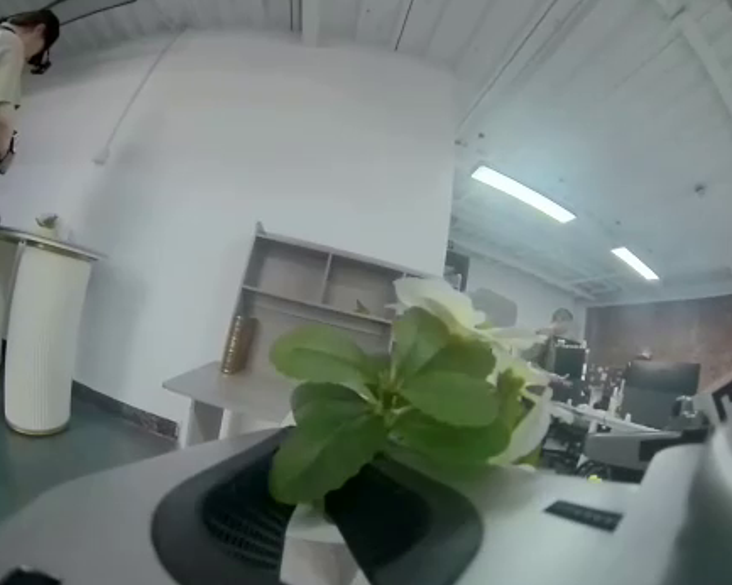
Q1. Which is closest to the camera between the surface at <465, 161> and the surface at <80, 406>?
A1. the surface at <80, 406>

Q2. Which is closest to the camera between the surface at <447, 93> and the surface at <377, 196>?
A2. the surface at <377, 196>

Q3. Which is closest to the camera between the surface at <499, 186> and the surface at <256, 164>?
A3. the surface at <256, 164>

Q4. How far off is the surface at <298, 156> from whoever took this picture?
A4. 3.7 feet

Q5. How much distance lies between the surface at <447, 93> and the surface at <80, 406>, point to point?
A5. 9.1 feet

